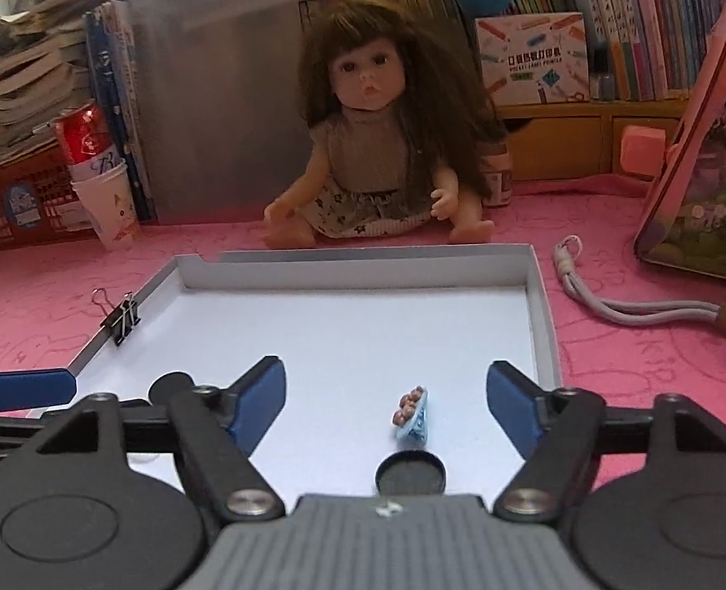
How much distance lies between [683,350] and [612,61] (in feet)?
1.099

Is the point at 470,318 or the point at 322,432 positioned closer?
the point at 322,432

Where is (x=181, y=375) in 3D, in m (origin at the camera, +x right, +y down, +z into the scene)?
(-0.124, 0.056, 0.302)

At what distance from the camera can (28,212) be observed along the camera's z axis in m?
0.606

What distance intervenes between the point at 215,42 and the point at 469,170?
335mm

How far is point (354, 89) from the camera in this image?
38.8cm

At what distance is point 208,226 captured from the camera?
1.776 ft

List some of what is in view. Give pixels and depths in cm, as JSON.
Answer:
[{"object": "tray", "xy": [543, 318], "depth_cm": 26.8}]

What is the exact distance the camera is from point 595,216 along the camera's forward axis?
41.9cm

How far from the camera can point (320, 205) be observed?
1.566 ft

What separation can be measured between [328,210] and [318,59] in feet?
0.512

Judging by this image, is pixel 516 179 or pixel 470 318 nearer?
pixel 470 318

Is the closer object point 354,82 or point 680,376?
point 680,376

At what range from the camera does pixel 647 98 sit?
1.407 ft

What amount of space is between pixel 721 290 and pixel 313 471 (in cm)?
31.5

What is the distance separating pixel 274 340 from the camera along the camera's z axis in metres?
0.335

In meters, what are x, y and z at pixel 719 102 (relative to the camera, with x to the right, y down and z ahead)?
(0.240, -0.124, 0.231)

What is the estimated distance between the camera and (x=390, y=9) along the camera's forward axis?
344mm
